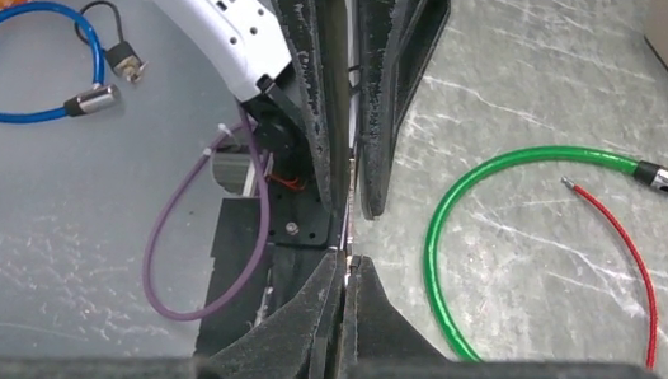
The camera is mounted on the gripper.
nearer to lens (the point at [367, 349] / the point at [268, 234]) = The point at [367, 349].
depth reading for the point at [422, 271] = 0.513 m.
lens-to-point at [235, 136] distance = 0.612 m.
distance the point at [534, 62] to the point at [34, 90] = 0.597 m.
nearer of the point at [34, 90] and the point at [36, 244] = The point at [36, 244].
